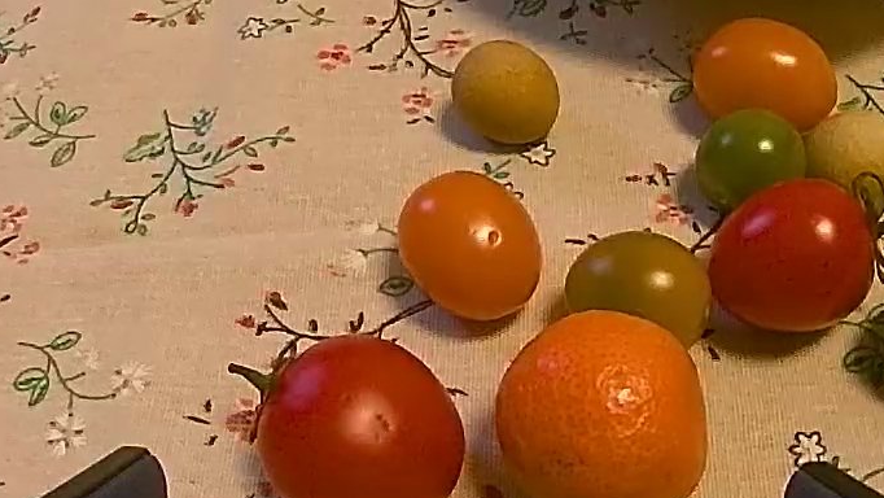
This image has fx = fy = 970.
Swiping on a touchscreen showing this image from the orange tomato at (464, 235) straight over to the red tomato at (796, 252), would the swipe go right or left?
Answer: right
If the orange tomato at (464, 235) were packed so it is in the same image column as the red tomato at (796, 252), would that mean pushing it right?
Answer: yes
